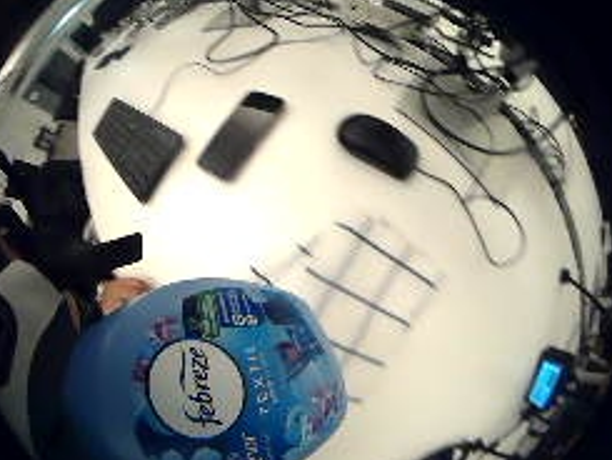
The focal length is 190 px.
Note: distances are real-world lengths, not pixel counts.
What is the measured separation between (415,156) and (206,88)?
0.366m

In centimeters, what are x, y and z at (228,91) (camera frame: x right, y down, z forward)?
(-12.8, -24.2, 26.5)

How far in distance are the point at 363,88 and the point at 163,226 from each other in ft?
1.211

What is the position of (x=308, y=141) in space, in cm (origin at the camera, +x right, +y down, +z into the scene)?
(0.4, -11.9, 24.0)

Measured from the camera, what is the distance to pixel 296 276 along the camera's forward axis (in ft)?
0.693

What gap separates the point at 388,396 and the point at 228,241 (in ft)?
0.978

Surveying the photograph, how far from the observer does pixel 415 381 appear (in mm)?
186

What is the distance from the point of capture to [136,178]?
0.234 metres

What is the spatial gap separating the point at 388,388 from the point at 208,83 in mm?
572

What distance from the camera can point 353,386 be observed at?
0.613ft

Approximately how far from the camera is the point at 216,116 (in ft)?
0.843

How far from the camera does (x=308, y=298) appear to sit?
0.206 meters

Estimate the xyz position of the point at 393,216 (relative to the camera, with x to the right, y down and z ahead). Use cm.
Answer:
(10.9, -1.8, 22.4)

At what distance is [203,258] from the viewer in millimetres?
219

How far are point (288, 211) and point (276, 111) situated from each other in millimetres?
154

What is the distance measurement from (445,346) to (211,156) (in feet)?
1.392

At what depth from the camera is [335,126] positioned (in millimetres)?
242

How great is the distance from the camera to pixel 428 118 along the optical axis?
237mm
